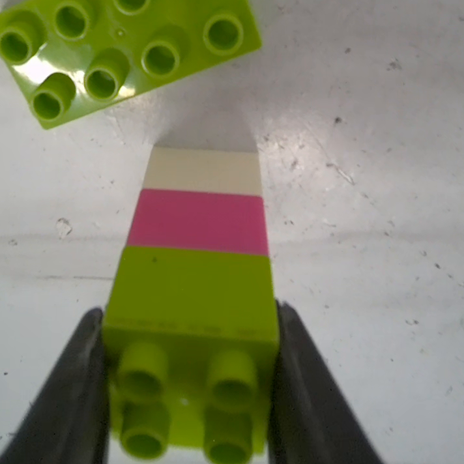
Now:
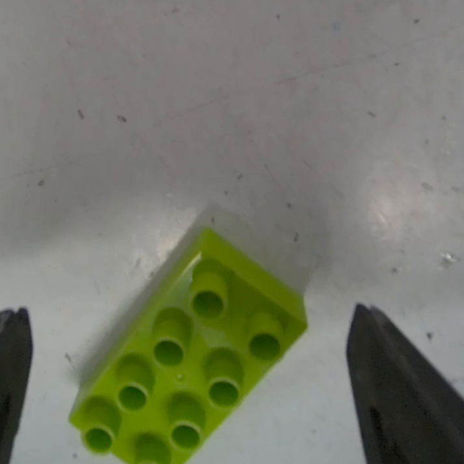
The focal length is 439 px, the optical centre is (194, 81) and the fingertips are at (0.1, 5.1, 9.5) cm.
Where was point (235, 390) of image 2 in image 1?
[172, 65]
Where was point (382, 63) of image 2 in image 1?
out of view
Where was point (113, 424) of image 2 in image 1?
[36, 39]
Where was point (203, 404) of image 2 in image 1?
[132, 65]
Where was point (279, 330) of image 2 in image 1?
[242, 30]
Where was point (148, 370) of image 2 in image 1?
[97, 5]
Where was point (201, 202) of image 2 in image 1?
out of view
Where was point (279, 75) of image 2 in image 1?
out of view
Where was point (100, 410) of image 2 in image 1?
[25, 25]
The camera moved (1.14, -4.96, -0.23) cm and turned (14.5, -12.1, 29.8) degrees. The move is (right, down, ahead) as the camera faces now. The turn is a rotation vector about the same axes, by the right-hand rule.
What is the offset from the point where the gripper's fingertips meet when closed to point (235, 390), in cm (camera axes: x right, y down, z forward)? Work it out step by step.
Match in image 1: (172, 65)
Lens distortion: small, but non-square pixels can throw off triangulation
Estimated depth: about 10.7 cm
Right of the camera: about 1.0 cm
Down from the camera: about 7.0 cm
Offset = (right, down, depth) - fingertips = (1.0, 7.0, 10.7) - (0.1, 5.1, 9.5) = (0.9, 1.9, 1.2) cm
Would the fingertips close on that exact spot? no
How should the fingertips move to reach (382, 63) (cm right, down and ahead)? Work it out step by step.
Match in image 1: out of view, so can't triangulate
Estimated depth: about 9.8 cm
Right of the camera = (x - centre x) * depth / focal length = (382 - 194) * 9.8 / 439 = 4.2 cm
Down from the camera = (y - centre y) * depth / focal length = (63 - 81) * 9.8 / 439 = -0.4 cm
Offset = (right, down, depth) - fingertips = (4.2, -0.4, 9.8) - (0.1, 5.1, 9.5) = (4.1, -5.5, 0.3) cm
Would the fingertips close on that exact spot? no
